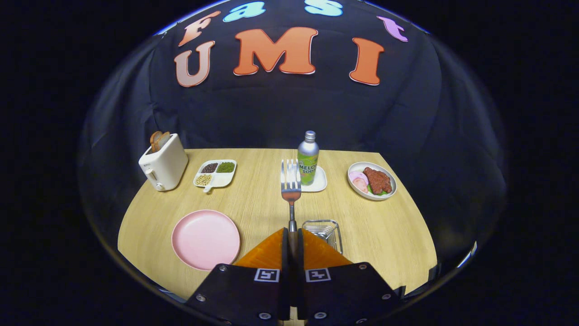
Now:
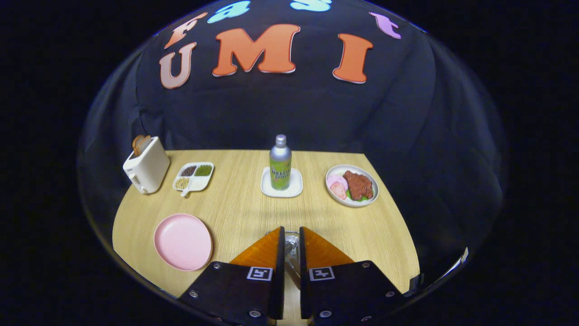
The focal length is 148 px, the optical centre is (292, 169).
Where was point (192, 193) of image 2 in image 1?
[214, 189]
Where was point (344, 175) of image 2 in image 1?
[363, 171]
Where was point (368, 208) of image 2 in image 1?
[388, 202]
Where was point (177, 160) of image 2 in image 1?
[196, 158]
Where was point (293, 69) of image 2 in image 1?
[313, 71]
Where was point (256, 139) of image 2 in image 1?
[275, 138]
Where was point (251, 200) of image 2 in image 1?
[277, 195]
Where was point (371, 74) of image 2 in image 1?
[384, 77]
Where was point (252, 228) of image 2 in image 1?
[280, 223]
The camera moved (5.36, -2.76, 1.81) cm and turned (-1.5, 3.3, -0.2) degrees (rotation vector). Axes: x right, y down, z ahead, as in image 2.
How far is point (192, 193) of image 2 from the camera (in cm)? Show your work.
In image 1: (214, 189)
Lens distortion: too large to triangulate
Depth ≈ 42.3 cm
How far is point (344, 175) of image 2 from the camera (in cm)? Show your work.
In image 1: (363, 171)
Lens distortion: small
With the camera's turn undone = (363, 171) rotated by (1.5, -3.3, 0.2) degrees = (353, 167)
Shift in x = 353 − 344 = 9 px, too small to triangulate
Depth ≈ 49.3 cm
